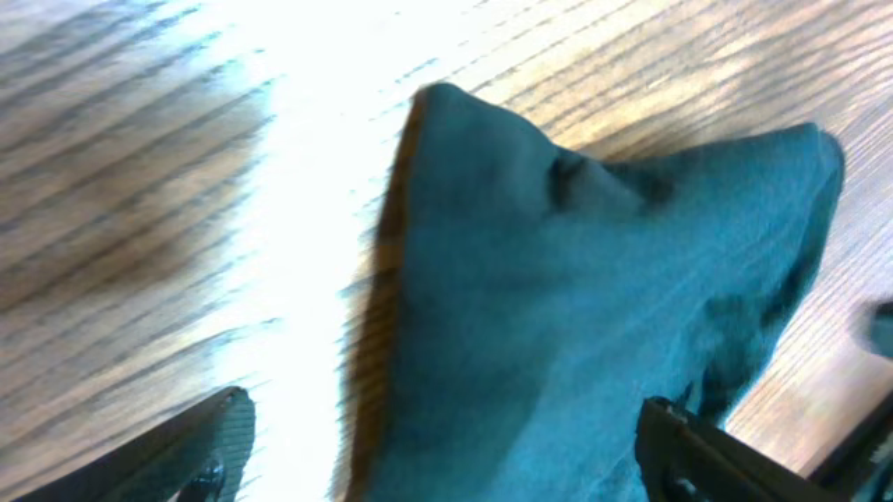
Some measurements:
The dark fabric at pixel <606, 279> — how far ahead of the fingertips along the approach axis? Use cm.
about 7.8 cm
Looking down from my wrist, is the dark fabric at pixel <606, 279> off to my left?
no
